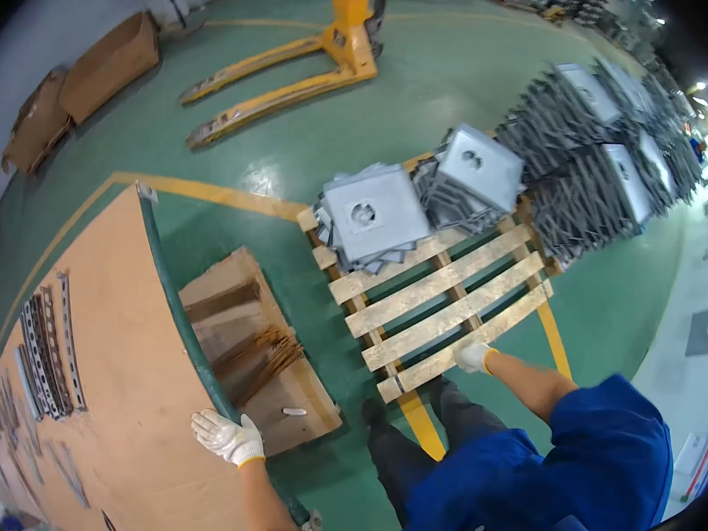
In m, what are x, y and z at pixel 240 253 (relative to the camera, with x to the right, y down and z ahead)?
(-0.508, -0.059, 1.158)

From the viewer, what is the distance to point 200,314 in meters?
1.045

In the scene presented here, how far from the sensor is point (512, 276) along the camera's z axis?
1.201 m

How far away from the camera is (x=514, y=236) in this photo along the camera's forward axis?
124.9cm

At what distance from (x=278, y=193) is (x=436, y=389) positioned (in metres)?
1.174

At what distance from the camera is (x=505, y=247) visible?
123.2 cm

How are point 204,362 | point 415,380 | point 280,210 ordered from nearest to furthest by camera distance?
point 204,362 → point 415,380 → point 280,210

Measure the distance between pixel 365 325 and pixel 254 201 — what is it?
2.690 ft

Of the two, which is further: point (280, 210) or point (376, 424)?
point (280, 210)

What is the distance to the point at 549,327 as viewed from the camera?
1.196 metres

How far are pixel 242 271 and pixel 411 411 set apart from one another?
1.011m

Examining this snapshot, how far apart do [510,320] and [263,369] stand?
114.5cm

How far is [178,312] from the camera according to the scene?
54.7cm

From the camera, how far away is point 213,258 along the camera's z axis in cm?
123.1

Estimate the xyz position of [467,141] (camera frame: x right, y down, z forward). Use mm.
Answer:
(472, -516, 975)

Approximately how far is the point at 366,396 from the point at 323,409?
8.45 inches

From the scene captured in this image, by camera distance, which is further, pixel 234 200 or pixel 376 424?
pixel 234 200

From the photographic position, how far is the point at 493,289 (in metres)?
1.176

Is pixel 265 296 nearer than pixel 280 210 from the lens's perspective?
Yes

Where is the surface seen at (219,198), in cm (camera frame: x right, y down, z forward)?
(-71.7, -37.2, 130.8)

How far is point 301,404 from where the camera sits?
104.2 cm

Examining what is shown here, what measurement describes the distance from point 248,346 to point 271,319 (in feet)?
0.482

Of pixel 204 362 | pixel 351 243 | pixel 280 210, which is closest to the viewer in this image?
pixel 204 362
